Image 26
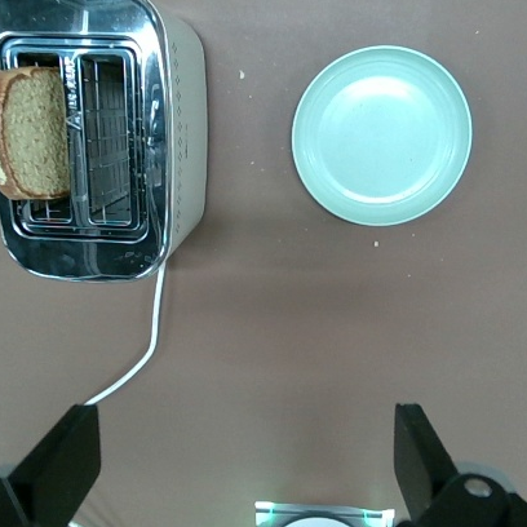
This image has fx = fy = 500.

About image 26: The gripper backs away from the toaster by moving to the right.
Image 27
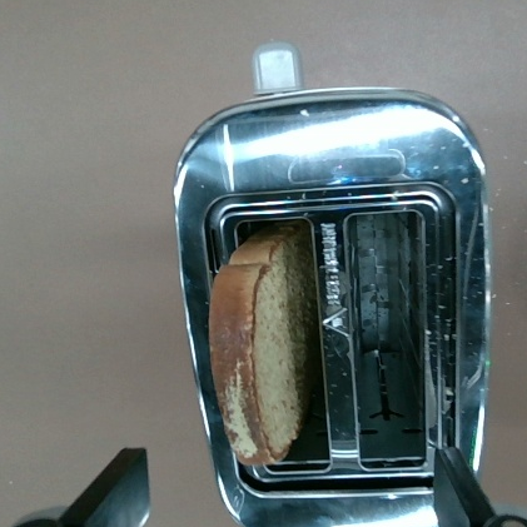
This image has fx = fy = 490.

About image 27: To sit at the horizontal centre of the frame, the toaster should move left.
